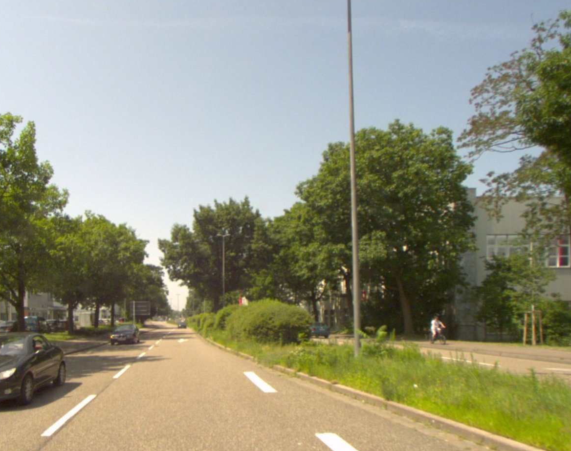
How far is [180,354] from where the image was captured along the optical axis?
61.6 ft

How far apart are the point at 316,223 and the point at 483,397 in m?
30.9

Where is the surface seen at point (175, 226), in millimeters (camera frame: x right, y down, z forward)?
(-12152, -61, 48190)

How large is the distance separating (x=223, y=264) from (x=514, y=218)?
28.3 m

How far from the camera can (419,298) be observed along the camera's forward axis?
42.0 meters

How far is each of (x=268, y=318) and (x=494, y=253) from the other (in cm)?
2782

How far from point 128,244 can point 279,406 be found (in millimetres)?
29811

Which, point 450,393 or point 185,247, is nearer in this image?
point 450,393

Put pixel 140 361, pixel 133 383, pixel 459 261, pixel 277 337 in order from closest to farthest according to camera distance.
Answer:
pixel 133 383, pixel 140 361, pixel 277 337, pixel 459 261

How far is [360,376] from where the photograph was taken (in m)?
9.33

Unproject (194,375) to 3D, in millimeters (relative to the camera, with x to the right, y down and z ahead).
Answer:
(-2573, 4201, 12050)

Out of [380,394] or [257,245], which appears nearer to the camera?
[380,394]

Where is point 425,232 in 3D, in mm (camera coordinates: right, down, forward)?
(9369, 816, 35812)

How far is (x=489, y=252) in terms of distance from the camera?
46179 mm

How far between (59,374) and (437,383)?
7950 mm

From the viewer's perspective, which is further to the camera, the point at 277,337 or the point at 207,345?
the point at 207,345

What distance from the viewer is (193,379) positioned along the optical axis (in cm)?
1125

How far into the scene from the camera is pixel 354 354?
1277 centimetres

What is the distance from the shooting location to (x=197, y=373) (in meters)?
12.6

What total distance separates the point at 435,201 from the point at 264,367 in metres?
27.0

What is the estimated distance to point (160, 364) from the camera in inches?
578

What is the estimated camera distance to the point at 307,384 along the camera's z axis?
10.1 m

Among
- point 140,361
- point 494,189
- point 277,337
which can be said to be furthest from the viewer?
point 494,189
